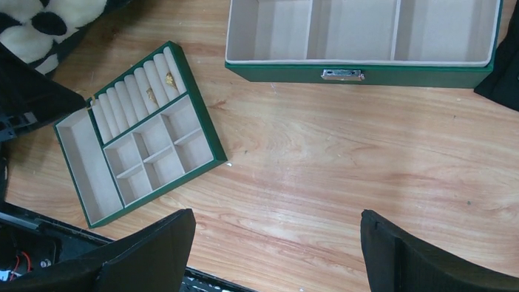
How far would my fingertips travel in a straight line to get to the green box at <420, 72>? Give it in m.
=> 0.190 m
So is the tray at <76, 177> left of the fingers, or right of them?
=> left
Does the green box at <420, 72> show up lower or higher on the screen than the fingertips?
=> higher
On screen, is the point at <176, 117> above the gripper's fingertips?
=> yes
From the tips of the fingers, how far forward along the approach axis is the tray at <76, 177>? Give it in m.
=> 0.192 m
